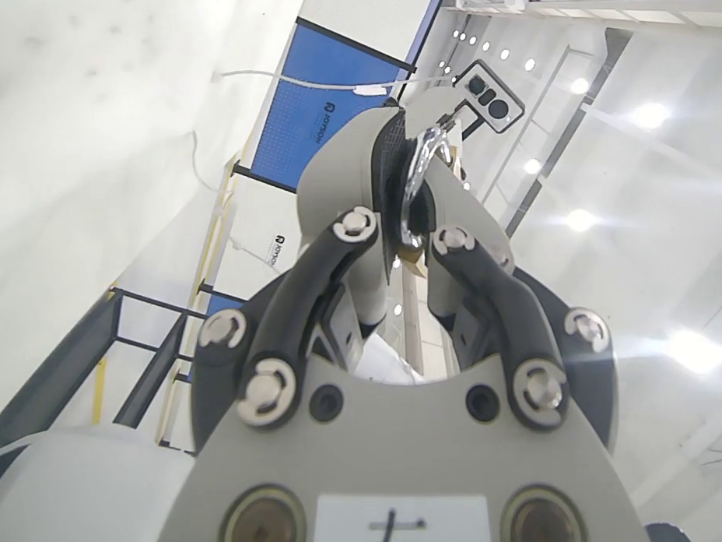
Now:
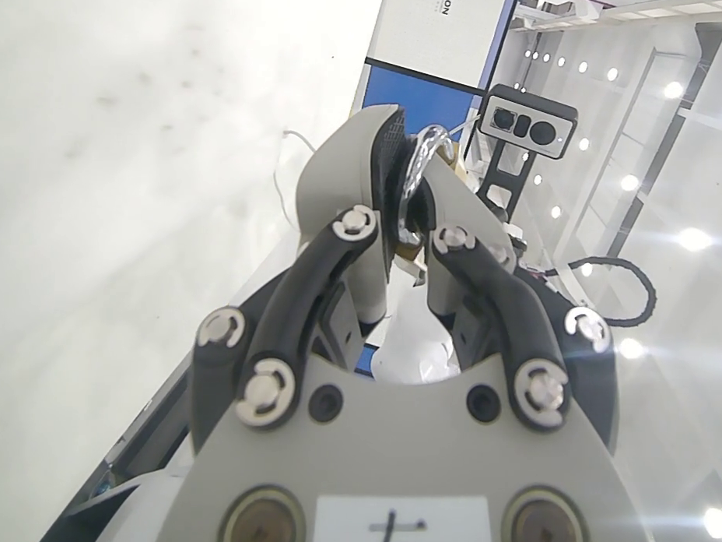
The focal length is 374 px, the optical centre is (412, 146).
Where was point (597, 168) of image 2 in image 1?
[506, 150]
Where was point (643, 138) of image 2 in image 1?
[549, 126]
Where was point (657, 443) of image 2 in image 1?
hidden
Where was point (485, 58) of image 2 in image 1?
[415, 33]
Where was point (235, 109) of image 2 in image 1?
[162, 59]
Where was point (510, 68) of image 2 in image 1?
[438, 45]
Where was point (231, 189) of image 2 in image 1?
[150, 142]
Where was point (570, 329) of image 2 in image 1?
on the gripper
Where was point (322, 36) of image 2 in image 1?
out of view
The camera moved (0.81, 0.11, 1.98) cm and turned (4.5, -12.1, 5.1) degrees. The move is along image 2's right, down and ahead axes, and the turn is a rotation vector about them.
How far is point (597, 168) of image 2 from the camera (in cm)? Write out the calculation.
In image 1: (506, 150)
Lens distortion: small
Without the rotation = (506, 150) rotated by (-4.5, 12.1, -5.1) degrees = (598, 168)
Parallax in x = 598 - 597 = 1 px, too small to triangulate
Depth by eye ≈ 522.6 cm
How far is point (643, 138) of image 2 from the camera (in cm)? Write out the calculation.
In image 1: (549, 126)
Lens distortion: small
Without the rotation = (549, 126) rotated by (-4.5, 12.1, -5.1) degrees = (646, 138)
Parallax in x = 646 - 643 = 3 px, too small to triangulate
Depth by eye ≈ 461.9 cm
